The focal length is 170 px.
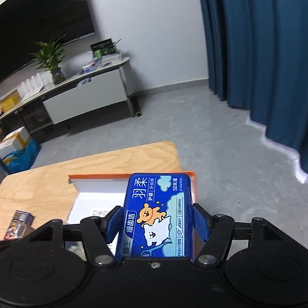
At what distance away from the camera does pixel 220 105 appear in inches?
52.72

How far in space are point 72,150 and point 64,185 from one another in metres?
0.972

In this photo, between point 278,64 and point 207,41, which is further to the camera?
point 207,41

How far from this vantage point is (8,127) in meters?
1.238

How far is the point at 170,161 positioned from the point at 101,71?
41.88 inches

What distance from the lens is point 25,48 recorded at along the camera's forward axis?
3.512 ft

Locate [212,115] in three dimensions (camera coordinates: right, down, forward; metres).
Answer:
(0.431, -0.289, 1.237)

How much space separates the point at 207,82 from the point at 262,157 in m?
1.123

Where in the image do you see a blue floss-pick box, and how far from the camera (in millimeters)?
(156, 216), 127 millimeters

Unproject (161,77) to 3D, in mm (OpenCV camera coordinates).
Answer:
(66, -747, 1607)

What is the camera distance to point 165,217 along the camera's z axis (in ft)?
0.414

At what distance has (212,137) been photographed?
104.6 centimetres

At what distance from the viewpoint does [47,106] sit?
3.761ft

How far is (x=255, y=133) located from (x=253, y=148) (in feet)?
0.524

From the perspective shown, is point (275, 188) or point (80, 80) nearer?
point (275, 188)

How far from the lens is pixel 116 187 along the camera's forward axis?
310 millimetres

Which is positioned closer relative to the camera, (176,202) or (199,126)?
(176,202)

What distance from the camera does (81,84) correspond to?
3.694 feet
